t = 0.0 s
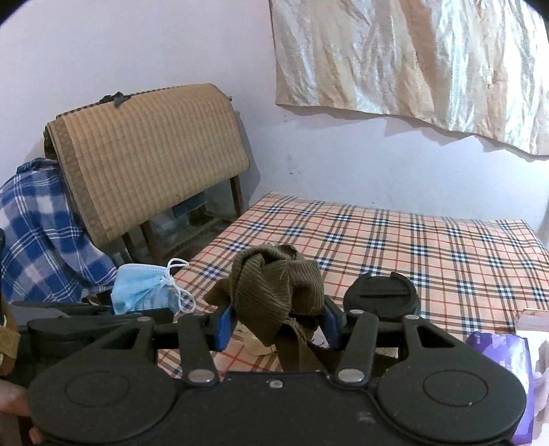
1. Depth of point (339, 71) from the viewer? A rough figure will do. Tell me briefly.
The depth is 80 cm.
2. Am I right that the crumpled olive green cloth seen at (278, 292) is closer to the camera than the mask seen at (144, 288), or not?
yes
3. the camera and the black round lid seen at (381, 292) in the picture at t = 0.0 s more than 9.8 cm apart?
yes
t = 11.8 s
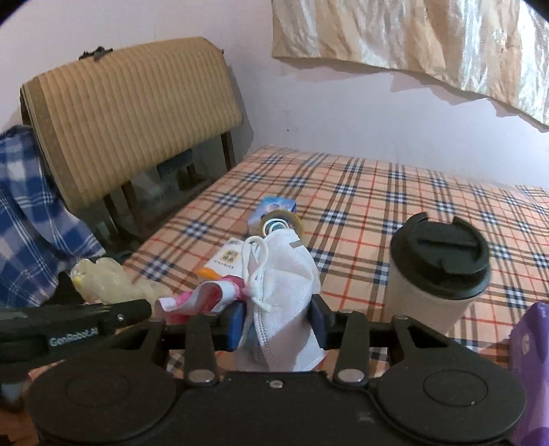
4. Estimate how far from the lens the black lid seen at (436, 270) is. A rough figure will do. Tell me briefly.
Estimated at 13 cm.
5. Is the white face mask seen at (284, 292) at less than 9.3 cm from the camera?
no
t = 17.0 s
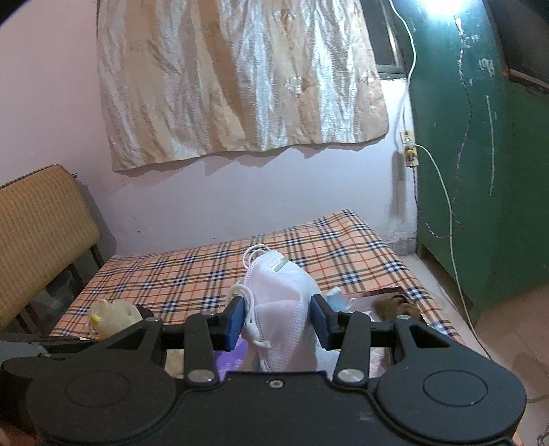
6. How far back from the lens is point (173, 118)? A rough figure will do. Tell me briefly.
Maybe 93 cm.
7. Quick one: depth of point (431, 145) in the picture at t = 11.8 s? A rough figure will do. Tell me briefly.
Roughly 80 cm.
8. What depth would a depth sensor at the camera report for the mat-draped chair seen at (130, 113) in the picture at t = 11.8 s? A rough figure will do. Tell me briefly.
About 59 cm.
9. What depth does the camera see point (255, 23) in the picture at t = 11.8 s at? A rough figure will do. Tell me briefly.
That's 76 cm.
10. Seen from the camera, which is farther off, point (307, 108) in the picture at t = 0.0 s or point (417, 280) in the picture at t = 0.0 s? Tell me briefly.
Point (307, 108) in the picture at t = 0.0 s lies farther out.
